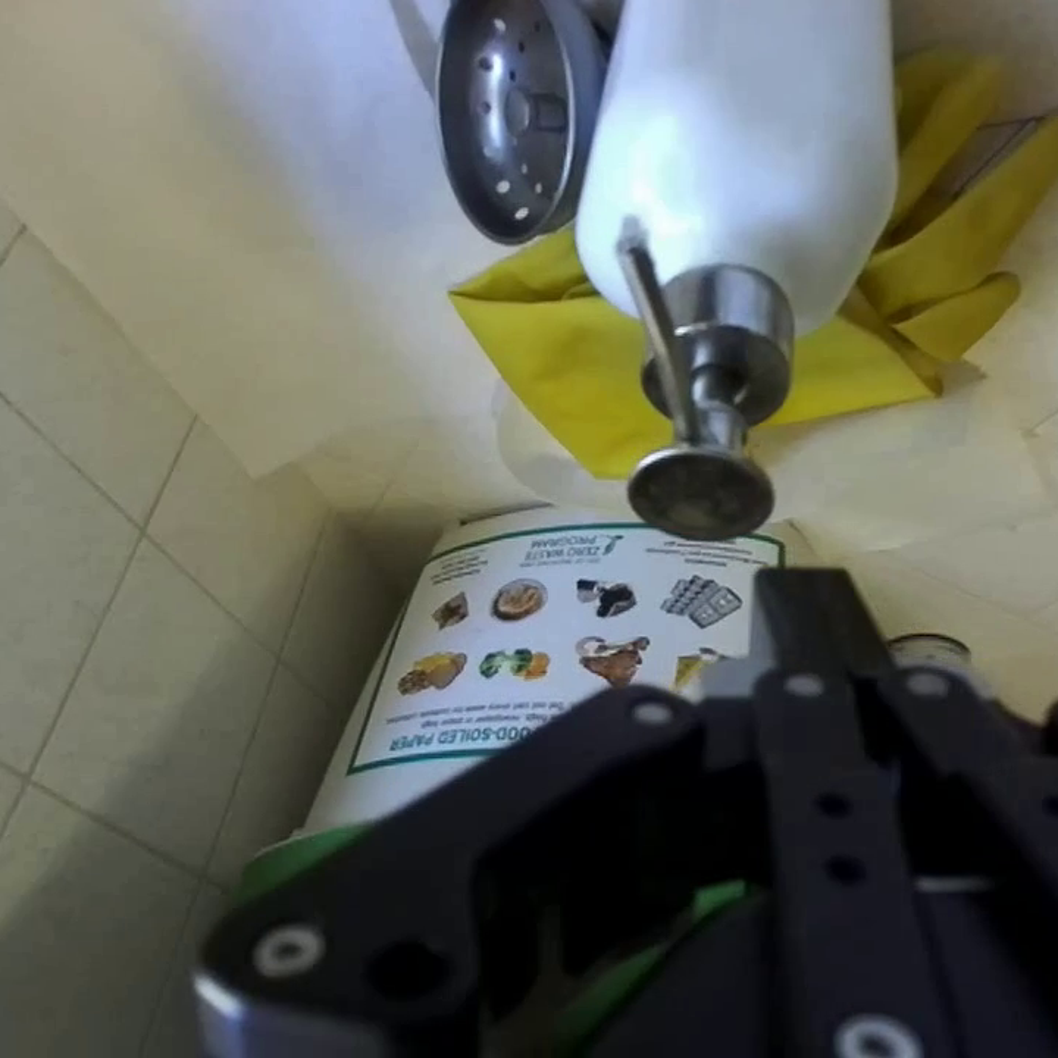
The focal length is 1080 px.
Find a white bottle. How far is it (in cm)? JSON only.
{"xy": [742, 156], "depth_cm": 22.5}
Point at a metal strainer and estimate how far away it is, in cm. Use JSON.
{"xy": [519, 46], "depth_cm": 33.9}
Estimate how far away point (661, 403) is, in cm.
22.1
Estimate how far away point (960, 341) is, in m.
0.384
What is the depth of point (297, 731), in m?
0.543
